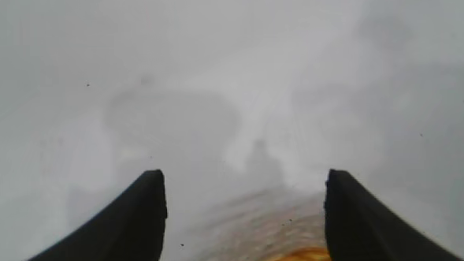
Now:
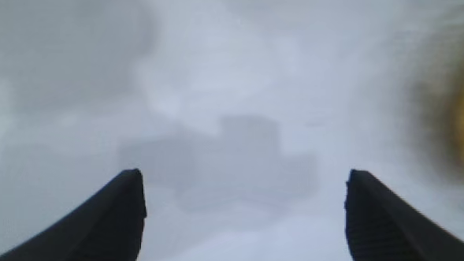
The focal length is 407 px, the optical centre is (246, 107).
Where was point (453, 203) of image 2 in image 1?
out of view
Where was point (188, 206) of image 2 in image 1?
out of view
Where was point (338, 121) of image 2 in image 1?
out of view
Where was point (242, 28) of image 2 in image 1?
out of view
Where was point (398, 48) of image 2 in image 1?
out of view
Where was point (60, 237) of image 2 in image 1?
on the gripper
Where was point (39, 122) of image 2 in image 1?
out of view
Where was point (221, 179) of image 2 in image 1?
out of view
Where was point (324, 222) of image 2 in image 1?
out of view
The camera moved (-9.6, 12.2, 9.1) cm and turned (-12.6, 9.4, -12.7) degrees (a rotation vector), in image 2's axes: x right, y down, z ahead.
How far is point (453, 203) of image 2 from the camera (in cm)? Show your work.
Same point in image 1: out of view, so can't triangulate
Estimated depth ≈ 20.6 cm
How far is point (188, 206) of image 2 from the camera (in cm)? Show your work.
Same point in image 1: out of view, so can't triangulate
Estimated depth ≈ 18.2 cm
